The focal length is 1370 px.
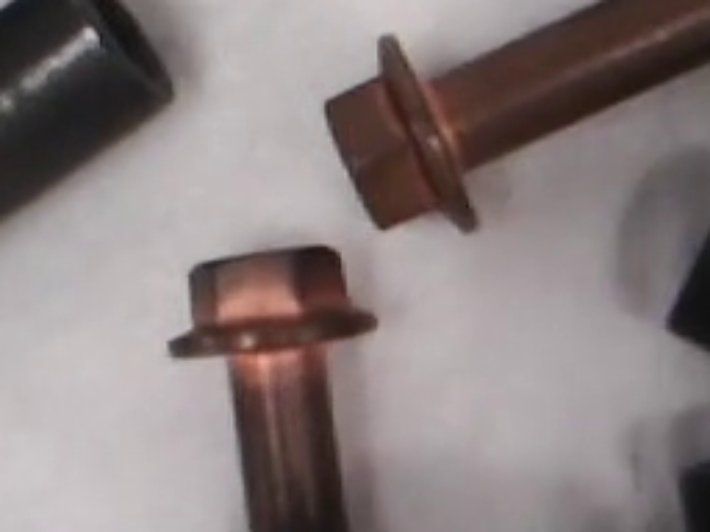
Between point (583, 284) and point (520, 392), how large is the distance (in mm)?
13

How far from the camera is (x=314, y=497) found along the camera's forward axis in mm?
132

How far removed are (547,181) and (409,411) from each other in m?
0.027

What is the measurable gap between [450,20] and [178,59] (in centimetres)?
3.0

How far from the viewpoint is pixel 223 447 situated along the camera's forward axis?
5.66 inches

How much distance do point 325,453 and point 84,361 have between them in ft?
0.102

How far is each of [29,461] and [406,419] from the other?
1.64 inches

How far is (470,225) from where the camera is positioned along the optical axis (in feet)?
0.434

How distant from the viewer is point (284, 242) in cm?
14.4

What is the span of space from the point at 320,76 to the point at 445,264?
0.079 feet

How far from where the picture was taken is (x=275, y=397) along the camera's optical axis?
0.130 m

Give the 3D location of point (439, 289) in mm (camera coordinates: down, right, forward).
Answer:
(2, 9, 141)

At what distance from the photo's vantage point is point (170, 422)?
0.145m

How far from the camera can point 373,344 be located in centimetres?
14.2

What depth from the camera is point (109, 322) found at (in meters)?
0.147

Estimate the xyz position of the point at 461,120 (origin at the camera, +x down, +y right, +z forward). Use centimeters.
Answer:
(-1.4, 1.0, 12.9)

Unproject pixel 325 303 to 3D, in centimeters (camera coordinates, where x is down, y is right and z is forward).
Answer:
(0.4, -0.3, 13.3)

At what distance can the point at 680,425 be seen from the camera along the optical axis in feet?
0.441
